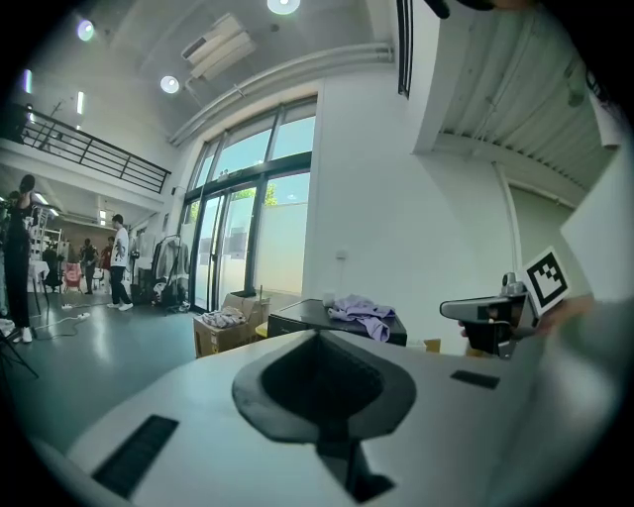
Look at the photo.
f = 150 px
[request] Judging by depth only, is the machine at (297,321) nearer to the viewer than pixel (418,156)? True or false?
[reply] True.
